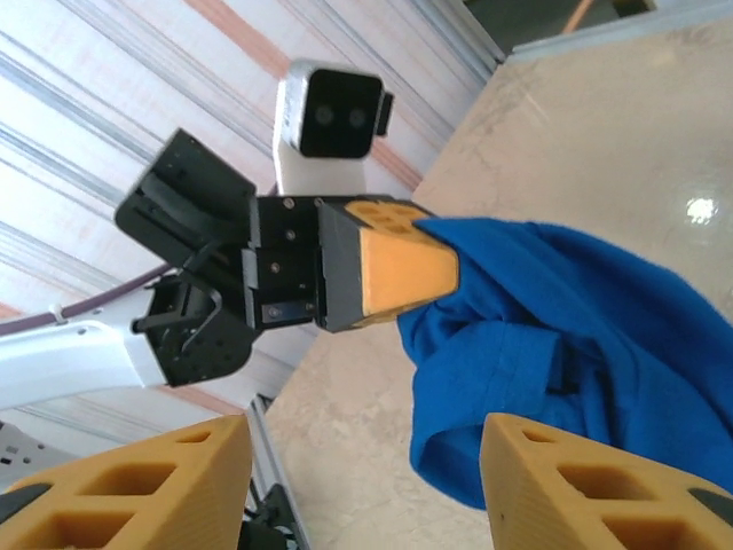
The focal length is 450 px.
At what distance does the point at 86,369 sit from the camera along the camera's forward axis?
0.302m

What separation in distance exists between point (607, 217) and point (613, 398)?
0.336 metres

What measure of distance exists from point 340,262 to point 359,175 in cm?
6.3

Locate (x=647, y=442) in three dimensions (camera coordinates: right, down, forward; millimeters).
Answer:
(90, 54, 141)

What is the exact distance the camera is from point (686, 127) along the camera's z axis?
0.416m

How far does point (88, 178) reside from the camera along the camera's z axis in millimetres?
624

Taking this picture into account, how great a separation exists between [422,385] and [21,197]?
2.162 ft

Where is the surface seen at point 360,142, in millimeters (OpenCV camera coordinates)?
(-2, -65, 227)

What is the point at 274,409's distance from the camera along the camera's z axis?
73.7 cm

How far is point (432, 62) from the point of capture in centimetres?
76.7

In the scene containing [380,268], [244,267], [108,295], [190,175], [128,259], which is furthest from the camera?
[128,259]

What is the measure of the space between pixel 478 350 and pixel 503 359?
1.1cm

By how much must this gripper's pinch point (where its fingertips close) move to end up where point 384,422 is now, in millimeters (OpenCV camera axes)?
(23, 141, 430)

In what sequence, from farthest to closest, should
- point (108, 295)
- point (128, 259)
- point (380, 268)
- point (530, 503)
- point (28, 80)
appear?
point (128, 259) → point (28, 80) → point (108, 295) → point (380, 268) → point (530, 503)

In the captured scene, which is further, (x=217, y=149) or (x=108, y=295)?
(x=217, y=149)

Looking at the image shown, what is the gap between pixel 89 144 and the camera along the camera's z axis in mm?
614

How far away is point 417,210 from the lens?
0.217 m

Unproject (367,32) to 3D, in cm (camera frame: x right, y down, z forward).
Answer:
(0.5, -38.0, 71.3)

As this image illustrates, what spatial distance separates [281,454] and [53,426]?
362 mm

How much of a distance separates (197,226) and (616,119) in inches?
18.04

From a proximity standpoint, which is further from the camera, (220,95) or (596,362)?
(220,95)

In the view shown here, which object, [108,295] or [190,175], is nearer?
[190,175]

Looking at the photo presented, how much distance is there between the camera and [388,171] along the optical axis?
2.602 ft

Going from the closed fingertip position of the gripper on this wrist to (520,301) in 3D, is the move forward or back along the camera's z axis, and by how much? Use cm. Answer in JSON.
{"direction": "forward", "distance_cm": 6.6}

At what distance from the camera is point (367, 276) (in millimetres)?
177

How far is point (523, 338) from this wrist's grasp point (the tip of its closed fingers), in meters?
0.083

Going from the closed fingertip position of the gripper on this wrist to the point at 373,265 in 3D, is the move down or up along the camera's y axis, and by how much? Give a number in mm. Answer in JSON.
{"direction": "up", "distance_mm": 37}
